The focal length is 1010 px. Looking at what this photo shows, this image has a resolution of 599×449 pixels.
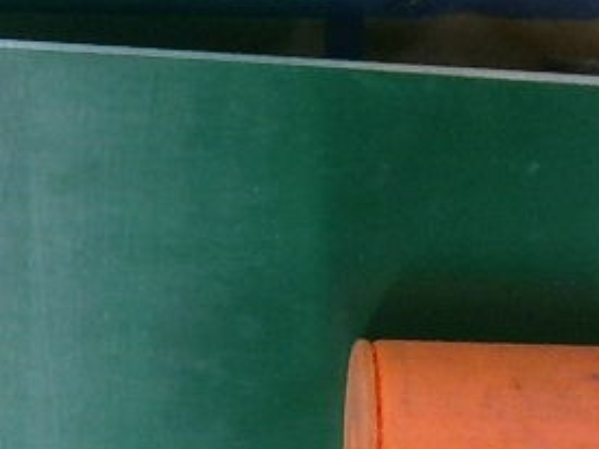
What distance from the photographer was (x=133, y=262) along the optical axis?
0.214 m

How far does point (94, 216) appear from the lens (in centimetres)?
21.1

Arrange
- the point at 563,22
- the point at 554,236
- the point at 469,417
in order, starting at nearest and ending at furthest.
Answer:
the point at 469,417 → the point at 554,236 → the point at 563,22

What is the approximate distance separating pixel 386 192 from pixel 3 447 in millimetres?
102

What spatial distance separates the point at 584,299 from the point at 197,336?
0.084 m

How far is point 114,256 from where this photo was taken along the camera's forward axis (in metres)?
0.213

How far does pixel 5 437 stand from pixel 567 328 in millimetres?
126

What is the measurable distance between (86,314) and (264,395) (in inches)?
1.69

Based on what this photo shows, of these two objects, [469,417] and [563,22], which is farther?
[563,22]

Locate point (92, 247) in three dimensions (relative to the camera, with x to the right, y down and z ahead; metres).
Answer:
(-0.044, 0.005, 0.213)

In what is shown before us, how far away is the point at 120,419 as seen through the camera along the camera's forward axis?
0.221m

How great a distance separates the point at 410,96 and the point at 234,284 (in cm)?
5.3

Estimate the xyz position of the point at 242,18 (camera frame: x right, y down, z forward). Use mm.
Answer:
(-15, -54, 273)

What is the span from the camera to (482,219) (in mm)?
215

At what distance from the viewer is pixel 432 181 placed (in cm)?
21.3

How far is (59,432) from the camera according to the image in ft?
0.724

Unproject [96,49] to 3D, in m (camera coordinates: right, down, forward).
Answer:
(-0.042, -0.036, 0.209)

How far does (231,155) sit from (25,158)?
0.140ft

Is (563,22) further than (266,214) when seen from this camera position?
Yes

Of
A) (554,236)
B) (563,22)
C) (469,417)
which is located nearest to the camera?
(469,417)

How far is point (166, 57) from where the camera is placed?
20.5cm

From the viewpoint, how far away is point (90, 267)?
21.3 cm

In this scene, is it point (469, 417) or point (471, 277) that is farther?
point (471, 277)
